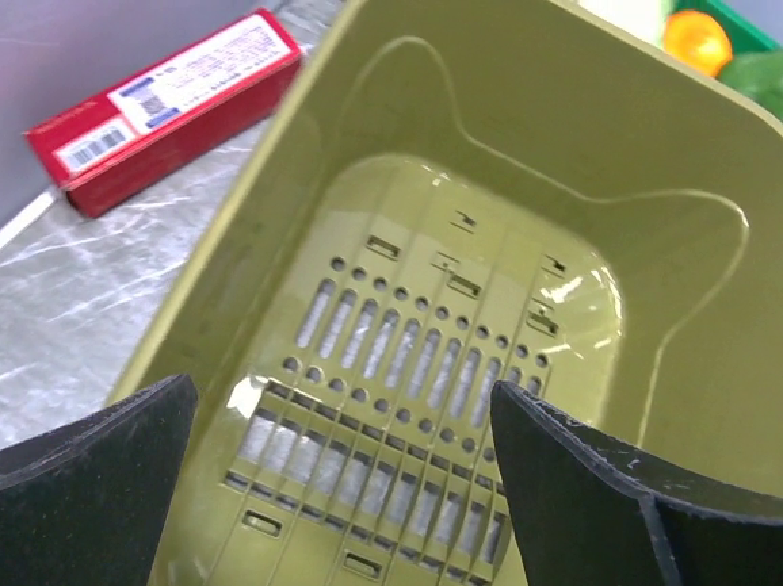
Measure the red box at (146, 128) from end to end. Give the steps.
Real size ≈ 18.4 cm
Edge pixels: (53, 178), (299, 49)
Size in pixels = √((299 − 53)² + (178 − 49)²) = 278 px
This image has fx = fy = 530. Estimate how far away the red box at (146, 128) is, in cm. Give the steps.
Depth = focal length × real size / size in pixels = 530 × 18.4 / 278 = 35.1 cm
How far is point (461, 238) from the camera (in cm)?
38.3
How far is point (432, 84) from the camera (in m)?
0.319
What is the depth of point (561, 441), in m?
0.098
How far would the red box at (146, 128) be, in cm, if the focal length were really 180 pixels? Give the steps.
Depth = focal length × real size / size in pixels = 180 × 18.4 / 278 = 11.9 cm
